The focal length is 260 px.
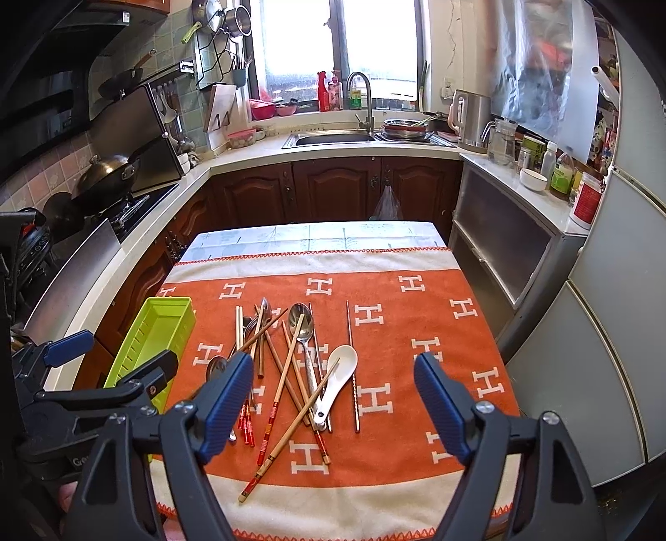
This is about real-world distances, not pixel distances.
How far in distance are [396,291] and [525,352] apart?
23.00 inches

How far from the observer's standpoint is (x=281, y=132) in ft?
4.11

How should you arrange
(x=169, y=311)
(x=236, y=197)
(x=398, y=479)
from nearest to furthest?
1. (x=398, y=479)
2. (x=169, y=311)
3. (x=236, y=197)

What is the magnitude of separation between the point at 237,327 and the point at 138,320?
208 mm

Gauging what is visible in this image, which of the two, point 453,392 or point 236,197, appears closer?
point 453,392

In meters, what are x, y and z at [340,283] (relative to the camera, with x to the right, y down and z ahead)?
(0.012, -0.007, 0.474)

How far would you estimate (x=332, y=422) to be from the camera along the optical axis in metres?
0.29

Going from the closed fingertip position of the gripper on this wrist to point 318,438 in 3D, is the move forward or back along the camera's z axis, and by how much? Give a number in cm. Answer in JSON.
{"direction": "forward", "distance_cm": 14.0}

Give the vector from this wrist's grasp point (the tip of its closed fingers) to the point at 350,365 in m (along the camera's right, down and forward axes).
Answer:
(0.022, 0.070, 0.208)

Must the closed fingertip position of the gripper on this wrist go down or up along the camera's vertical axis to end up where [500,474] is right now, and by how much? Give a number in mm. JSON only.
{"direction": "down", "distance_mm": 18}

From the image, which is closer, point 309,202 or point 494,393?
point 494,393

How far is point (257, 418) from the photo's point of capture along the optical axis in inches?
11.55

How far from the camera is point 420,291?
448 mm

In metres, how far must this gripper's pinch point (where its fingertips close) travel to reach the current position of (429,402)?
0.05

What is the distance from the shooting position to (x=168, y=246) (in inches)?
25.39

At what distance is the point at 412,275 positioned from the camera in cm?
47.9

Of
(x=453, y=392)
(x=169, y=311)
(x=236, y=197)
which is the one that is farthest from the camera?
(x=236, y=197)

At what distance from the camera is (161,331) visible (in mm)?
399

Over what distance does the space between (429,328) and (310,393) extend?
0.21 metres

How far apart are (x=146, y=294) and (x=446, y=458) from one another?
2.361 feet

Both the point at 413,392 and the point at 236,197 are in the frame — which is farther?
the point at 236,197

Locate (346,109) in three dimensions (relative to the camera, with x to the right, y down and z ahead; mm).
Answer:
(72, -1045, 1237)

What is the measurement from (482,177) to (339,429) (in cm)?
94.2

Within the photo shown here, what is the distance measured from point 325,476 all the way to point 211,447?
0.24 m

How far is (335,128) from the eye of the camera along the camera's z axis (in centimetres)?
126.3

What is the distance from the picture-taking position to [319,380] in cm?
33.5

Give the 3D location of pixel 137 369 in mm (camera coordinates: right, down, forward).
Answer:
(-108, 45, 104)
